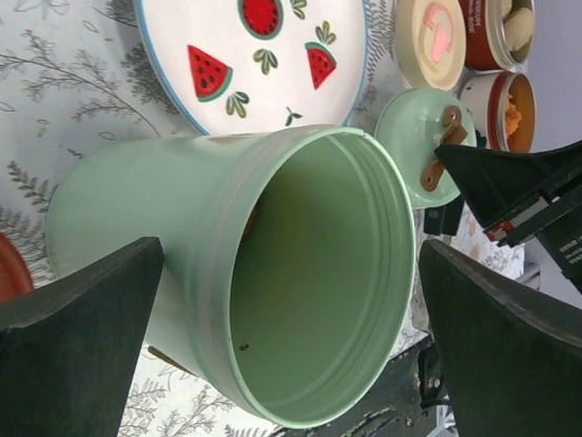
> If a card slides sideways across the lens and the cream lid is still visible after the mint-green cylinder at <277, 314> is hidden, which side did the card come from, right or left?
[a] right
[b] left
[b] left
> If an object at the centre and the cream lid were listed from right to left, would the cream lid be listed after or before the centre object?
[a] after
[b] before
[b] before
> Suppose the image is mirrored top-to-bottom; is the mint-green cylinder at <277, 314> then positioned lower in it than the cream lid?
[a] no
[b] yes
[a] no
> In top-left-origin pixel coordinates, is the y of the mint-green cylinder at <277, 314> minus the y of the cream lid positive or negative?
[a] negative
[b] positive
[b] positive
